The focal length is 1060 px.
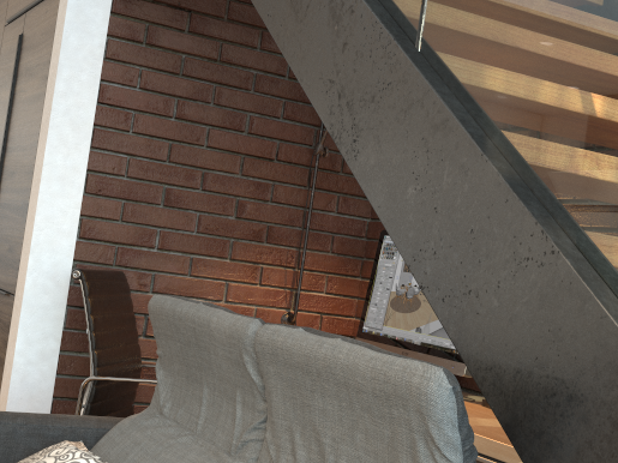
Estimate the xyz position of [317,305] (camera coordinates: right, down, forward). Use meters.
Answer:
(0.03, 0.30, 4.34)

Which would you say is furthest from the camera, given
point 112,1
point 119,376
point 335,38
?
point 112,1

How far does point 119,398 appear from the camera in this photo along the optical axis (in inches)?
147

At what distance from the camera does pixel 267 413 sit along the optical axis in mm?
2093

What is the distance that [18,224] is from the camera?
404cm

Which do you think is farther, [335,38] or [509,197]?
[335,38]

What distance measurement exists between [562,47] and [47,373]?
106 inches

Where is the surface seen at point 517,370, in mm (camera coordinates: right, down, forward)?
(312, 207, 1583)

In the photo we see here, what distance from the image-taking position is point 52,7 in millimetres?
4058

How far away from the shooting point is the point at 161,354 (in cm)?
260

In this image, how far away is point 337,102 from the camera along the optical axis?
222 cm

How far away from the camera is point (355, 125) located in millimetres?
2137

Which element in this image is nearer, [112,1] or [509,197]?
[509,197]

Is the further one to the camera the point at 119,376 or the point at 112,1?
the point at 112,1

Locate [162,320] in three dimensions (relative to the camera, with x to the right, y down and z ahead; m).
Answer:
(-0.35, 0.21, 2.53)

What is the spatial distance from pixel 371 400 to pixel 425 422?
0.15m

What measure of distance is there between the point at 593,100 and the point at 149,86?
2.64 meters

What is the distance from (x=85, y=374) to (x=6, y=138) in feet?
3.80

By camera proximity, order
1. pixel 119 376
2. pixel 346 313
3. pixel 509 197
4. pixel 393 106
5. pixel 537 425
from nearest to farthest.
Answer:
1. pixel 537 425
2. pixel 509 197
3. pixel 393 106
4. pixel 119 376
5. pixel 346 313

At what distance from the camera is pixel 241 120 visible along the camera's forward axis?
13.7 ft

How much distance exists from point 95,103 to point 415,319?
1401 millimetres

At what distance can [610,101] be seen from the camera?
155 cm

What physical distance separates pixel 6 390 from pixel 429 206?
95.7 inches
